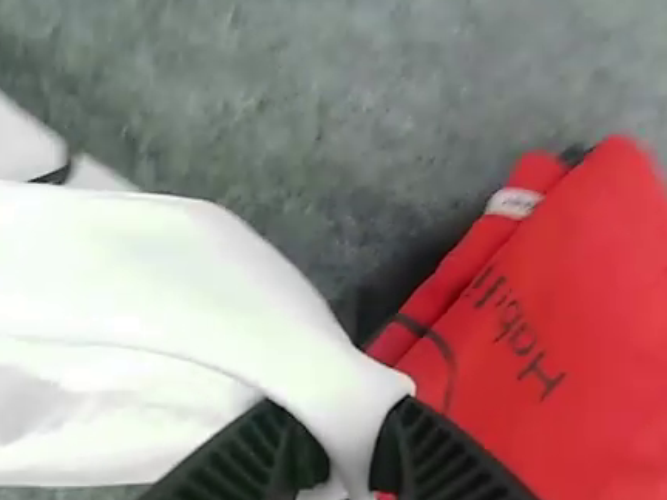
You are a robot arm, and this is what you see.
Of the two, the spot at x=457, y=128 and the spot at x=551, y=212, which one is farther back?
spot at x=457, y=128
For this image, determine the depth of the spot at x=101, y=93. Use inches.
10.9
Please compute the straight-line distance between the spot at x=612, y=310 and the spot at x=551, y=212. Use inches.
2.0
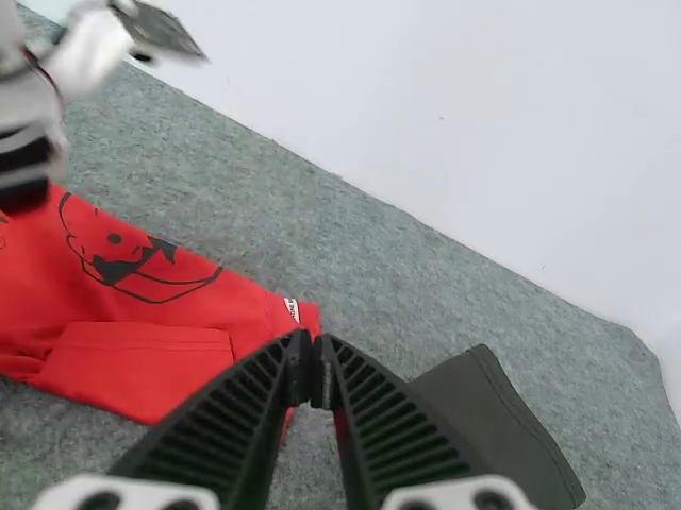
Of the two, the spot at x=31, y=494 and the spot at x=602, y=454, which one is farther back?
spot at x=602, y=454
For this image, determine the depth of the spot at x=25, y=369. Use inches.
11.1
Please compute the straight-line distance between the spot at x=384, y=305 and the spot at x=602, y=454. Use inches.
10.3
